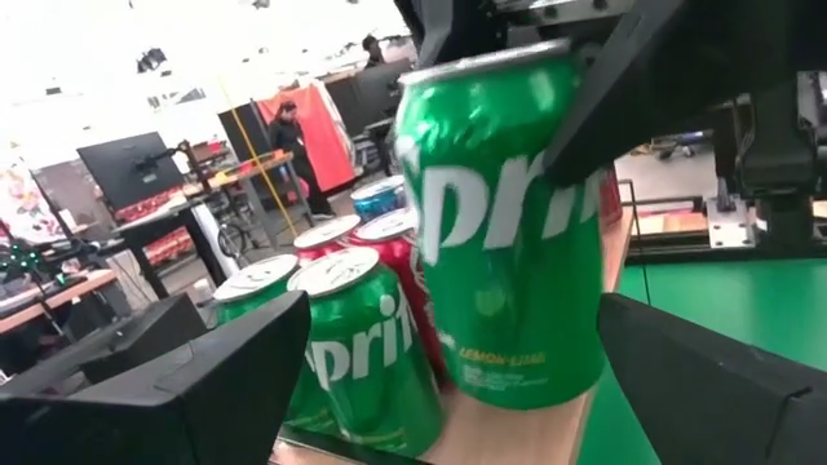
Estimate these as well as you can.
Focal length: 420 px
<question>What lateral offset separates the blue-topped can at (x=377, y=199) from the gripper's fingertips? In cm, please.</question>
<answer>4.2 centimeters left, approximately.</answer>
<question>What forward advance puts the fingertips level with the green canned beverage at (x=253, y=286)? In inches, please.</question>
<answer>Estimated 4.9 inches.</answer>
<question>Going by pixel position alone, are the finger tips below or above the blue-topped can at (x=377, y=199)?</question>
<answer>In the picture, the finger tips are below the blue-topped can at (x=377, y=199).</answer>
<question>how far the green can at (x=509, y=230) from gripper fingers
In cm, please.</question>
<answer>roughly 2.7 centimeters</answer>
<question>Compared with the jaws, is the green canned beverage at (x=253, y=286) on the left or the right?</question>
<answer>I'd say left.</answer>
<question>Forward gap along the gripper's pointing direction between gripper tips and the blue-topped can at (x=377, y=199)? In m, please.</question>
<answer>Looks like 0.227 meters.</answer>
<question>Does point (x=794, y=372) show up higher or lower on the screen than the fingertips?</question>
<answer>In the picture, point (x=794, y=372) appears lower than the fingertips.</answer>
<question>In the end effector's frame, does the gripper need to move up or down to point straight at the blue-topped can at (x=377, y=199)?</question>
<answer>Shift down.</answer>
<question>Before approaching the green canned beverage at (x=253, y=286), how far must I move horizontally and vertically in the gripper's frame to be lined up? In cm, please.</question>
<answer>Shift 10.6 centimeters left and 5.6 centimeters down.</answer>
